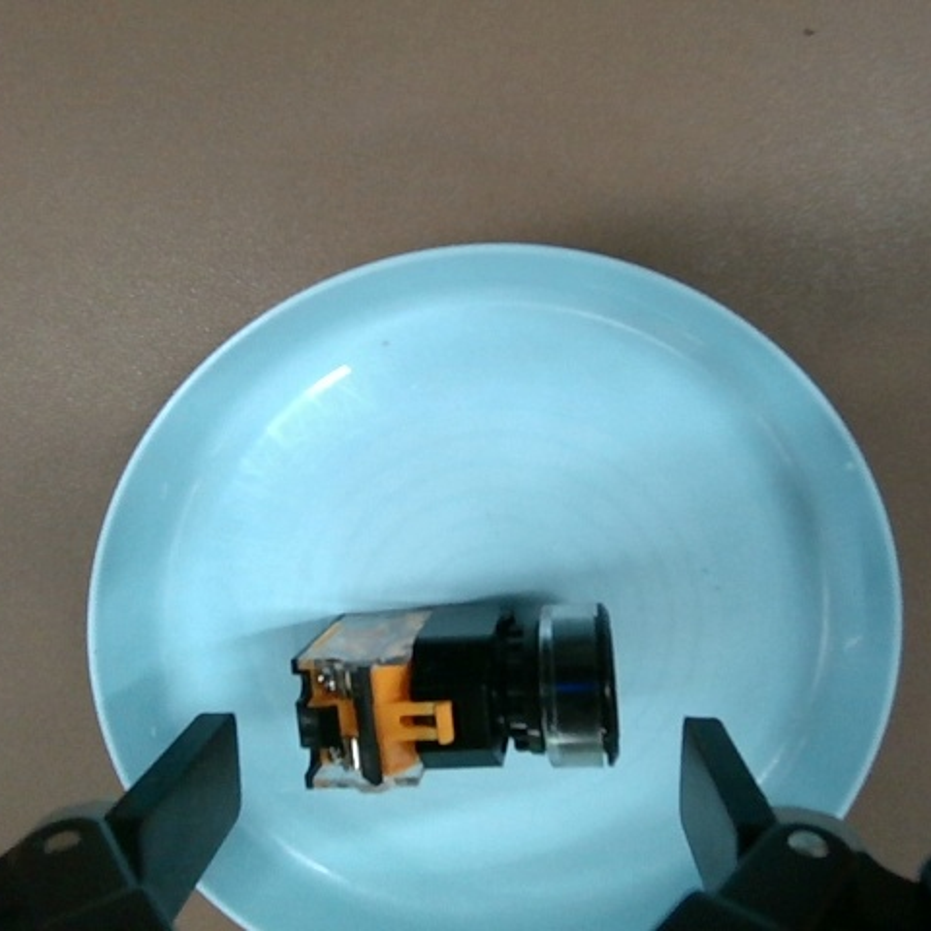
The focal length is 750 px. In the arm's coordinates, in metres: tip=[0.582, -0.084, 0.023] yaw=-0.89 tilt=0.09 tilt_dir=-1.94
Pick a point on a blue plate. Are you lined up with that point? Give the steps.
Blue plate: at (462, 388)
Going straight down, the gripper lands at: (459, 758)
Error right in the picture ≈ 0.002 m
Error up in the picture ≈ 0.079 m
Picture right, in the arm's axes = (cos(yaw), sin(yaw)) = (cos(-0.89), sin(-0.89)) = (0.629, -0.777)
Picture up, in the arm's axes = (-sin(yaw), cos(yaw)) = (0.777, 0.629)
Move = error right × picture right + error up × picture up = 0.002 × (0.629, -0.777) + 0.079 × (0.777, 0.629) = (0.063, 0.048) m
New position = tip + move = (0.582, -0.084) + (0.063, 0.048) = (0.645, -0.036) m
Length of the move = √(0.063² + 0.048²) = 0.079 m
Lined up (within 0.02 m)? 0.079 ≥ 0.02, so no
